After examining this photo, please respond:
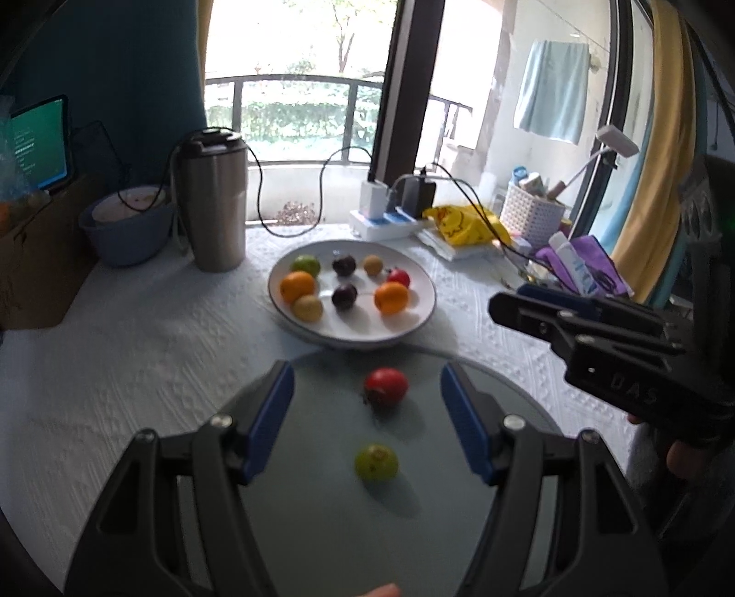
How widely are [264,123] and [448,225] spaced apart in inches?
65.49

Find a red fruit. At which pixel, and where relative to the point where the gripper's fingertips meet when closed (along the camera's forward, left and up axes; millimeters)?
[386, 387], offset (67, -16, -31)

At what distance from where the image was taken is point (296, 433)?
18.3 cm

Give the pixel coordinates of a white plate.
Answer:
(416, 322)

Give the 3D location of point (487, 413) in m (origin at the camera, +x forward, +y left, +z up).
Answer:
(0.078, -0.039, -0.037)

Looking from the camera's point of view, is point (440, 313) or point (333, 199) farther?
point (333, 199)

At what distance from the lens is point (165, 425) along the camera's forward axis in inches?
6.30

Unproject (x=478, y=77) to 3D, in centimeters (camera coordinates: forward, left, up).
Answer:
(152.8, -87.5, 167.8)

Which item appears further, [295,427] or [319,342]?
[319,342]

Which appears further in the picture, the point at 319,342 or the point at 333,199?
the point at 333,199

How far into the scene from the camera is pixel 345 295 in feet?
0.918

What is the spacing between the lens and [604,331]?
8.5 centimetres

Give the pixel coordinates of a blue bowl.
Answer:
(124,232)

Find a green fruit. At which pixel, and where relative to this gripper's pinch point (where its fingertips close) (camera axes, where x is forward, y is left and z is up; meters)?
[377, 462], offset (0.019, -0.008, -0.065)

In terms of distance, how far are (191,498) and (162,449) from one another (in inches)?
4.66

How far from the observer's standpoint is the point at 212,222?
10.96 inches

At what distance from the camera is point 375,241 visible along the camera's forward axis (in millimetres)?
434

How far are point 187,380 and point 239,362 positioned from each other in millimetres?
51

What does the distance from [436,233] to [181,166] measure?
0.379 m

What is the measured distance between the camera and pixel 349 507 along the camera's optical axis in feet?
0.473

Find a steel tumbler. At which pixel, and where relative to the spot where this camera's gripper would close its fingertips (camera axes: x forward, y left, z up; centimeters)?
[212,202], offset (13.4, 16.6, 13.8)

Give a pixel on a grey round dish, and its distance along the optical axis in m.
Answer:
(322,496), 0.148 m

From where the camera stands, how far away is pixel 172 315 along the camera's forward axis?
0.250m
